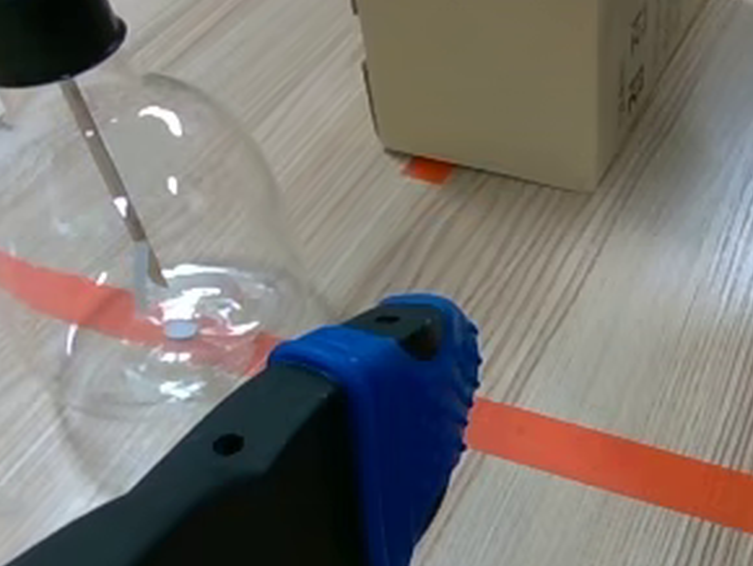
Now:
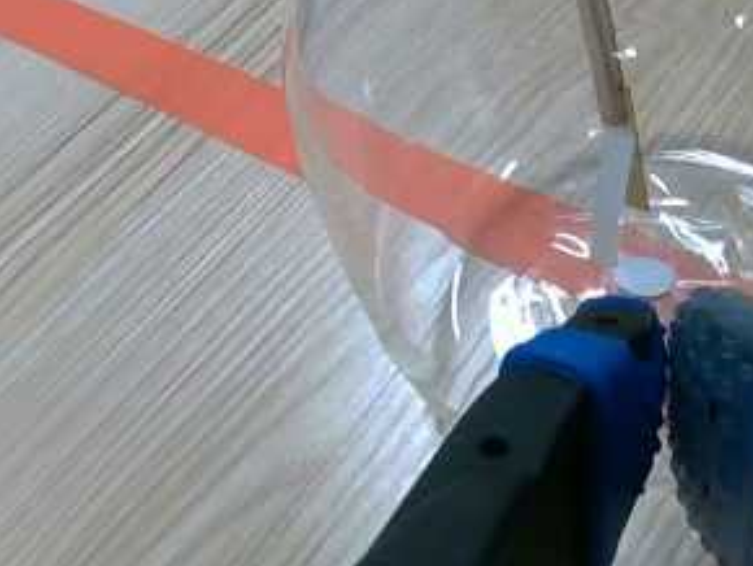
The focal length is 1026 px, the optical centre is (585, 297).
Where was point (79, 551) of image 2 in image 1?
out of view
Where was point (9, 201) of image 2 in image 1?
out of view
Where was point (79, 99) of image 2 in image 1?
out of view
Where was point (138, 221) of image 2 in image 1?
out of view
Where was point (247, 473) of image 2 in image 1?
out of view
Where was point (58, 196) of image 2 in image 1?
out of view
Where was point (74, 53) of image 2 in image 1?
out of view
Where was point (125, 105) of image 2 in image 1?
out of view
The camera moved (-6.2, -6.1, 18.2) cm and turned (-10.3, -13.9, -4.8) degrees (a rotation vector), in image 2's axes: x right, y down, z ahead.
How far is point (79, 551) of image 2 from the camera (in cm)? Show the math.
Match in image 1: out of view, so can't triangulate
Depth by eye ≈ 18.4 cm
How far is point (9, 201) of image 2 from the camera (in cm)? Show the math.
Match in image 1: out of view, so can't triangulate
Depth by eye ≈ 24.2 cm
